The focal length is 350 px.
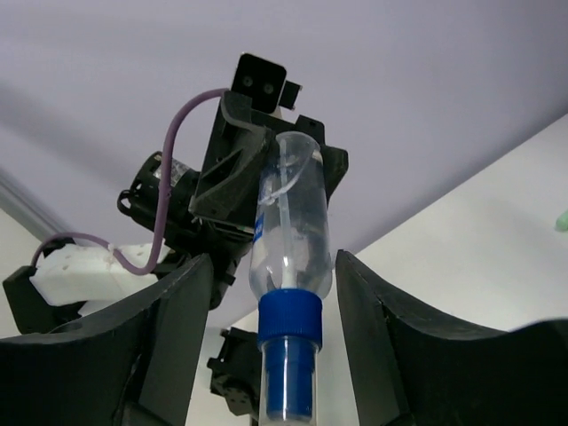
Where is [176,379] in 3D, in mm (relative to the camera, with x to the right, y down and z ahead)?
(-32, 47, 100)

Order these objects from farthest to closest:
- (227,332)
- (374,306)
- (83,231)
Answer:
(83,231)
(227,332)
(374,306)

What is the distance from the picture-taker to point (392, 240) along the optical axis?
657 millimetres

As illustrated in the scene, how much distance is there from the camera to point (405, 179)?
673mm

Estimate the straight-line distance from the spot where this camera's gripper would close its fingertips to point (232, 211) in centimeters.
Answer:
7.9

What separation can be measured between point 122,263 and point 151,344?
0.330m

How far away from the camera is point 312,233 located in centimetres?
13.5

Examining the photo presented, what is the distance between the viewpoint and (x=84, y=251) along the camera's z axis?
41.0 centimetres

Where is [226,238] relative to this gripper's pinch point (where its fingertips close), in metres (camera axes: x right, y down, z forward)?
(-0.046, 0.001, 0.158)

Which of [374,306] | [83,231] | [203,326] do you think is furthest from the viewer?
[83,231]

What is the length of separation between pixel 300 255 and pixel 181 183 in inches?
8.05

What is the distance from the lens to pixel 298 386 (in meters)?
0.100

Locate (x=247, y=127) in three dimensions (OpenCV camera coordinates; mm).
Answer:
(-21, -47, 188)

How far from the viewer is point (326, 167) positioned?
0.171 m

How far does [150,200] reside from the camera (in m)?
0.302

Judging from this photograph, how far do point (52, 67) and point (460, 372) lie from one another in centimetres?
71.2

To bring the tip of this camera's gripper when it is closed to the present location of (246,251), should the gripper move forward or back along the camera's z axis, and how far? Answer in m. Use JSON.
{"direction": "forward", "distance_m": 0.183}

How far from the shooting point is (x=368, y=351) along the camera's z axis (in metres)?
0.092

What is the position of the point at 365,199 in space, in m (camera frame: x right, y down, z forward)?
(0.156, -0.032, 0.689)

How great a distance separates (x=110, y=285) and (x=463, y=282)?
1.471 feet

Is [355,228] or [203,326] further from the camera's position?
[355,228]

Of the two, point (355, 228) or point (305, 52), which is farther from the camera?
point (355, 228)

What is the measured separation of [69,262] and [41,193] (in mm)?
353

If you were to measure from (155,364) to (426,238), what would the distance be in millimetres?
580

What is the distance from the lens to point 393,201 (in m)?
0.691

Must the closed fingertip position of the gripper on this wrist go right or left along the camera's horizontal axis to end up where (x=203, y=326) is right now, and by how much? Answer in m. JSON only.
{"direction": "left", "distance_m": 0.026}

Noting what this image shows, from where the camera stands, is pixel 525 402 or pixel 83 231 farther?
pixel 83 231
